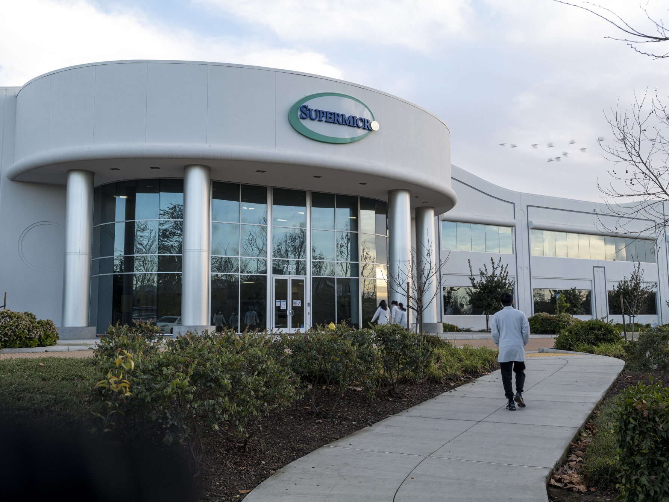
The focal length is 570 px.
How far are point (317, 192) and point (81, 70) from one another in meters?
10.6

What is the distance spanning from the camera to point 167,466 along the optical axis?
14.9 feet

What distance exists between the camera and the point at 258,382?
18.6ft

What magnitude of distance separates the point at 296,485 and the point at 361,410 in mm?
3628

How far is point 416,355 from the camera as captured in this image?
32.9ft

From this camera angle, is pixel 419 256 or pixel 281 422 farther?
pixel 419 256

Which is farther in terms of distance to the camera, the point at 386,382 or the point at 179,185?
the point at 179,185

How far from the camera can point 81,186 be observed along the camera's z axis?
21.6 meters

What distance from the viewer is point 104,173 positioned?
2236cm

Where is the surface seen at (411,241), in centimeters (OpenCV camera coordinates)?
(406, -53, 2986)

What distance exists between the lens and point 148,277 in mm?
22286

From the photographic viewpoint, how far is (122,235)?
22.9 m

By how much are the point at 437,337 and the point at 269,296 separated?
37.7ft

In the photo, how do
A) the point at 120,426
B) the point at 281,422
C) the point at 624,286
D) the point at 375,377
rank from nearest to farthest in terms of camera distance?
the point at 120,426
the point at 281,422
the point at 375,377
the point at 624,286

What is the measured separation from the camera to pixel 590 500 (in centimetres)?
503

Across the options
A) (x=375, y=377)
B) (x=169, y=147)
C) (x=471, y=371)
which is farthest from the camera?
(x=169, y=147)

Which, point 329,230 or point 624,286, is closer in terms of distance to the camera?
point 329,230

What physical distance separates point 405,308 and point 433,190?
22.6 ft

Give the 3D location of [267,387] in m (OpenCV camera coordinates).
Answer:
(-0.75, 1.51, 6.26)

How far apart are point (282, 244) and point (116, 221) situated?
6870mm

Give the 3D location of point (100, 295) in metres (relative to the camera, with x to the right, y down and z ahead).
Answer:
(-9.55, 1.82, 22.99)

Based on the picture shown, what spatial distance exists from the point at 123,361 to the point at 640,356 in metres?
9.46

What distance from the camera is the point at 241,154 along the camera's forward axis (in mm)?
20585
